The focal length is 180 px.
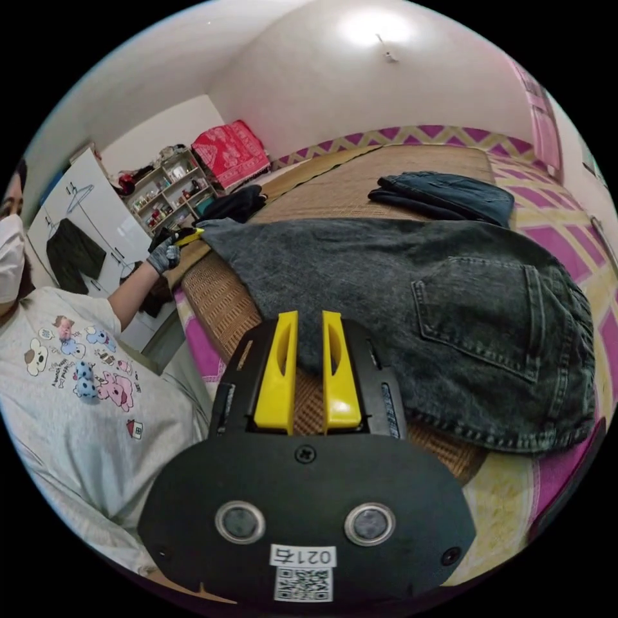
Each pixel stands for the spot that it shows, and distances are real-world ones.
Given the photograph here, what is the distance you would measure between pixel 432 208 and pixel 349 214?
0.217 metres

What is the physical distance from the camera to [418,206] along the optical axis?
1.122 feet

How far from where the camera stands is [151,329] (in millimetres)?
2173

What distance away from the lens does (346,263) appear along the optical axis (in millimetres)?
314

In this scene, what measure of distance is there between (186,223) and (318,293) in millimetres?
3117

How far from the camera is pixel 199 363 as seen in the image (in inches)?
13.58

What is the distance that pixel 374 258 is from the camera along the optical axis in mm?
296

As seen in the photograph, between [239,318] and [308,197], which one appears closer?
[239,318]

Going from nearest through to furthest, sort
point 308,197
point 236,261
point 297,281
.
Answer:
point 297,281
point 236,261
point 308,197

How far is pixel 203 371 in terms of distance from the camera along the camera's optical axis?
32.4 centimetres

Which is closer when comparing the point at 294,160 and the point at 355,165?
the point at 355,165

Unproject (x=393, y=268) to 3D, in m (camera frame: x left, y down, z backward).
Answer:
(-0.131, -0.072, -0.267)

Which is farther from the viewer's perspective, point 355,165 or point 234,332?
point 355,165

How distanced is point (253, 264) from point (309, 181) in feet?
2.578

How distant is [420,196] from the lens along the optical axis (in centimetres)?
33.6

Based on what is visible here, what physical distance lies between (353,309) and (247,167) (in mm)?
3241

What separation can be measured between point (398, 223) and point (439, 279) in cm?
17.8

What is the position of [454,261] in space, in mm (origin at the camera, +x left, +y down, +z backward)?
(-214, -77, -216)

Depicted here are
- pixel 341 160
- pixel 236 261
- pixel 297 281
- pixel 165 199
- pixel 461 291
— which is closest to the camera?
pixel 461 291

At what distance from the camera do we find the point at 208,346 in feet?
1.193

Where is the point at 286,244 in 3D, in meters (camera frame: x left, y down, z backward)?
(0.062, -0.173, -0.434)

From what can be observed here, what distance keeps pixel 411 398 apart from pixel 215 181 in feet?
10.755

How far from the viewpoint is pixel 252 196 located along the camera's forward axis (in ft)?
2.458
